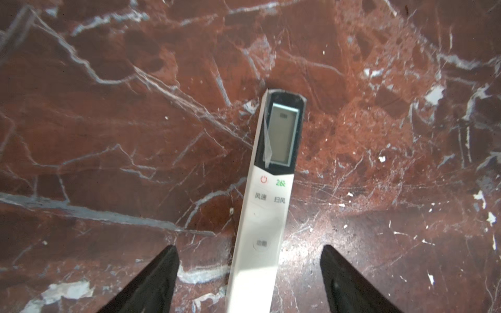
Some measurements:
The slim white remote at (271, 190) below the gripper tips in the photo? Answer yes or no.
No.
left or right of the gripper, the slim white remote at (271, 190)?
right
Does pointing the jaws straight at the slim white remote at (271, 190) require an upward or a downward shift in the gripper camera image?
up
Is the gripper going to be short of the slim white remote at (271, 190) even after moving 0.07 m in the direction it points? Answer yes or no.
No.
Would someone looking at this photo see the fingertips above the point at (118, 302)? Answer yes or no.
Yes.
